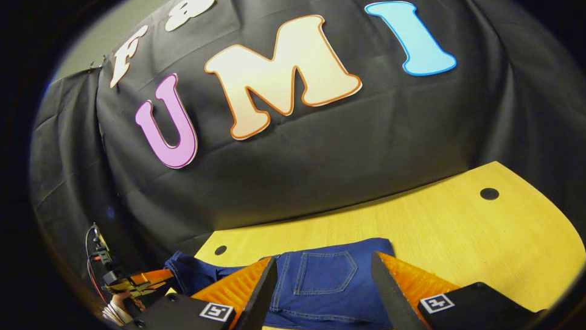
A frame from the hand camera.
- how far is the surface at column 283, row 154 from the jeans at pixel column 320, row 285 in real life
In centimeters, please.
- About 40.0 centimetres.
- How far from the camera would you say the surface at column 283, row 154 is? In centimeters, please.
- Its depth is about 56.5 centimetres.
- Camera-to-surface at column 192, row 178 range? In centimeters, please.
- Approximately 65.6 centimetres.
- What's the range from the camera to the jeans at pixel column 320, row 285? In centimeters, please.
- Roughly 28.6 centimetres from the viewpoint.
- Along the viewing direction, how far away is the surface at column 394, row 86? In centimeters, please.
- Approximately 43.2 centimetres.
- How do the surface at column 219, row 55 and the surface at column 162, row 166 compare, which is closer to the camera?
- Looks like the surface at column 219, row 55.
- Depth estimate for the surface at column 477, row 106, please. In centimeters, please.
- About 37.7 centimetres from the camera.
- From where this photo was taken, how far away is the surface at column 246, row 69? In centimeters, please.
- The camera is 50.3 centimetres from the surface at column 246, row 69.
